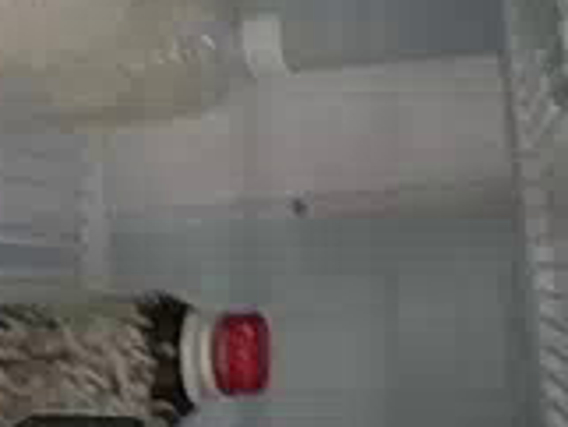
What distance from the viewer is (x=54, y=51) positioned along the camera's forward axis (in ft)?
0.840

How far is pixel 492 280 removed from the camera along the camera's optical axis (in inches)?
19.15

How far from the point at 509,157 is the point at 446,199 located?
1.97 inches

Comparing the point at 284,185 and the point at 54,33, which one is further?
the point at 284,185

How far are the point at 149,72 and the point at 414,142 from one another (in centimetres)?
19.9

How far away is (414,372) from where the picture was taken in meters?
0.492

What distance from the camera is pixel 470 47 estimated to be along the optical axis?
0.495m

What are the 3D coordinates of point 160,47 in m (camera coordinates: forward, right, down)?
(0.356, -0.053, -0.075)

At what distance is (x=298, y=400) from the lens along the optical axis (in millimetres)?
506

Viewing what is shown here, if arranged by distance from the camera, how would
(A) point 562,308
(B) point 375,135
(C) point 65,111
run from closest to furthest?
1. (C) point 65,111
2. (A) point 562,308
3. (B) point 375,135

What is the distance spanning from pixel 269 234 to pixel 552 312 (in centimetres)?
19.1

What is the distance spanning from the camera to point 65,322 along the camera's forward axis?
349 mm

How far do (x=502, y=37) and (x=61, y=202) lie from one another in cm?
30.1

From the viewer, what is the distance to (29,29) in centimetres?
24.5

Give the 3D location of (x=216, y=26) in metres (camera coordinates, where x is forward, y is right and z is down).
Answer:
(0.360, -0.029, -0.086)

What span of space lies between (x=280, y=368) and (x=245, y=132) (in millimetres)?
157

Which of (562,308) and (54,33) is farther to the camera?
(562,308)

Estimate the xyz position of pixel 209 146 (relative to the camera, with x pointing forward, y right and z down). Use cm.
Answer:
(52.3, -4.6, -4.5)

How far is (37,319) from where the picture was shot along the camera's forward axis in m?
0.355

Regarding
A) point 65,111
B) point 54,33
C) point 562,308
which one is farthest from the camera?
point 562,308

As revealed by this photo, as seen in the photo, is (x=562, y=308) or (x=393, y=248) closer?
(x=562, y=308)

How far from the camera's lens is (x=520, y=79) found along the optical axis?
470 mm

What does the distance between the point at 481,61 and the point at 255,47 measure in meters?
0.192
